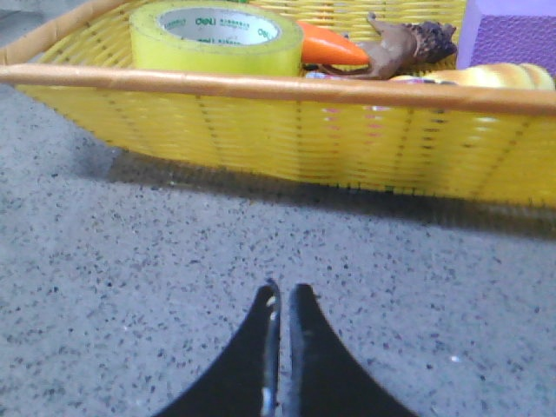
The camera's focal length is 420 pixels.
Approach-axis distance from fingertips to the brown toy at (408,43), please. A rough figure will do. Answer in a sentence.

The forward offset of the brown toy at (408,43) from the gripper's fingertips along the tool axis is 0.27 metres.

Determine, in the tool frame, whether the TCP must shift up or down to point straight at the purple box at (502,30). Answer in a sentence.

In the tool frame, pointing straight at the purple box at (502,30) requires the gripper to move up.

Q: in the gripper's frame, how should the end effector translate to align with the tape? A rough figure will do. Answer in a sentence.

Aiming the tool tip at the tape without moving forward requires 0.05 metres to the left and 0.08 metres up.

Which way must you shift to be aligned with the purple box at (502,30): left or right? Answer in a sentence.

With the gripper as reference, the purple box sits to the right.

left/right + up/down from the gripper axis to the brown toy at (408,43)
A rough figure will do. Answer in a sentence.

Aligning the claw with the brown toy at (408,43) in the tool frame takes 0.11 metres to the right and 0.07 metres up.

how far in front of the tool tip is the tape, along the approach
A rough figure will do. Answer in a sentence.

Depth-wise, along the approach, the tape lies in front of the fingers by 0.24 metres.

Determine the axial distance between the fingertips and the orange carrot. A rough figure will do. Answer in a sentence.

Along where the gripper points, the separation between its tips and the orange carrot is 0.25 metres.

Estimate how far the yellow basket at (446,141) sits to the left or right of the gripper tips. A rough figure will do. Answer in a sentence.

The lateral shift required before the jaws line up with the yellow basket is 0.07 metres to the right.

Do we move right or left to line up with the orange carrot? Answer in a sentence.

The orange carrot is positioned to the gripper's right.

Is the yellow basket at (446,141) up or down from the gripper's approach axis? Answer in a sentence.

To aim directly at the yellow basket at (446,141), the end effector must shift, in its own frame, up.

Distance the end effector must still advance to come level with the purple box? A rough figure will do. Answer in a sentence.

The purple box lies ahead of the gripper tips, along the gripper axis, by 0.21 metres.

